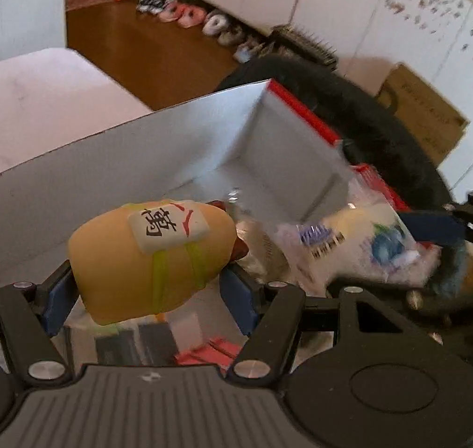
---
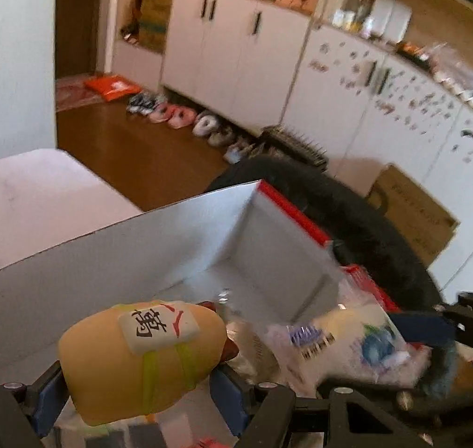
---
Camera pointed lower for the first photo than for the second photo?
Yes
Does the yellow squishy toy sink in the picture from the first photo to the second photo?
Yes
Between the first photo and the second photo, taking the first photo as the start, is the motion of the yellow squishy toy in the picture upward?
No
